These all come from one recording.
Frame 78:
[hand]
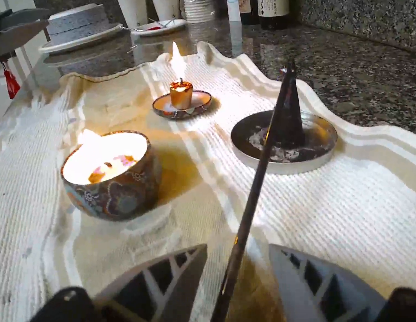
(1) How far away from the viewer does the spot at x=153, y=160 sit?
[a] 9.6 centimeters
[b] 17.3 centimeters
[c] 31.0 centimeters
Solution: [b]
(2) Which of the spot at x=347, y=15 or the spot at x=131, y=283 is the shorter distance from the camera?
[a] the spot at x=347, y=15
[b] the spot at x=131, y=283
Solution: [b]
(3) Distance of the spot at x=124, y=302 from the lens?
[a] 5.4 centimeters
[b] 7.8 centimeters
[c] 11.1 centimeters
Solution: [b]
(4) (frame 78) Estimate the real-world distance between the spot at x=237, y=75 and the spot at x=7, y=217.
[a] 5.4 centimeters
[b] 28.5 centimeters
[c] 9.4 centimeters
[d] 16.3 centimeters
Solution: [b]
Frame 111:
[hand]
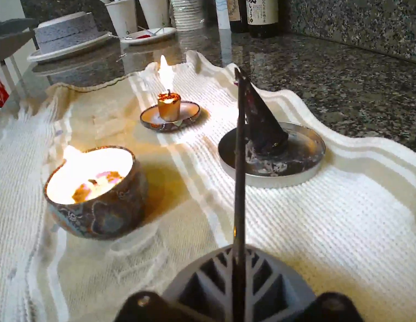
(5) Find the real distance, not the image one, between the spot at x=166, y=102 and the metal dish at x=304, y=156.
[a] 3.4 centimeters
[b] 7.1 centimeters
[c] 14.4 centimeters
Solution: [c]
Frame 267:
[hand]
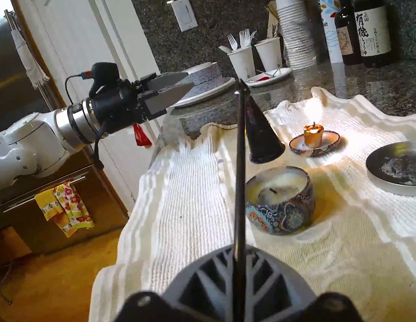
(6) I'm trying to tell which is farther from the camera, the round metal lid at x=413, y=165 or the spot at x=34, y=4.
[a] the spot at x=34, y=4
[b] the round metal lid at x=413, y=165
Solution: [a]
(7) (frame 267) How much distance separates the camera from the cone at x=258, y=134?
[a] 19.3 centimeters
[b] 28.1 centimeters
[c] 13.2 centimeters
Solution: [a]
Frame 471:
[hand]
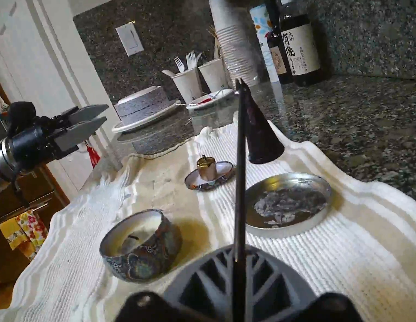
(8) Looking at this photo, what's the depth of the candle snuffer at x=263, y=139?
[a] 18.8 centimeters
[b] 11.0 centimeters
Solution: [a]
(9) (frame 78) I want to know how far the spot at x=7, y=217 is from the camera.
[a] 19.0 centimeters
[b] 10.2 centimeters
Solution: [a]
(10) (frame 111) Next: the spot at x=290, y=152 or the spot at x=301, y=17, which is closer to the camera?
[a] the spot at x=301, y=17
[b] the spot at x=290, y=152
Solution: [b]
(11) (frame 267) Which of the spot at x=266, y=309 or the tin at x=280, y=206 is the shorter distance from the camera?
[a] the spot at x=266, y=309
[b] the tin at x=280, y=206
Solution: [a]
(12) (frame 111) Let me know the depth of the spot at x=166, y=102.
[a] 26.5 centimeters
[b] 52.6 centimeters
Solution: [a]
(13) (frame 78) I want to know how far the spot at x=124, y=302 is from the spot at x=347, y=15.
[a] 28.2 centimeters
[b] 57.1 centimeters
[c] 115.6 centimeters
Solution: [b]
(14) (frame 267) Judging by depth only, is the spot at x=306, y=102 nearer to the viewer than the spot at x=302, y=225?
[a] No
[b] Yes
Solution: [a]
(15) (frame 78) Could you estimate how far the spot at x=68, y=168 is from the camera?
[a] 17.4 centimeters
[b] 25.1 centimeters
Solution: [a]
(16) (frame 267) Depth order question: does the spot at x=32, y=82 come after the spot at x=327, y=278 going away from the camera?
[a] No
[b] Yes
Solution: [b]
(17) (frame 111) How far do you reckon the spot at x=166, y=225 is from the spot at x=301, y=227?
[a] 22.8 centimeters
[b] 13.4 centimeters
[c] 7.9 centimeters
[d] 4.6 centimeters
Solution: [c]
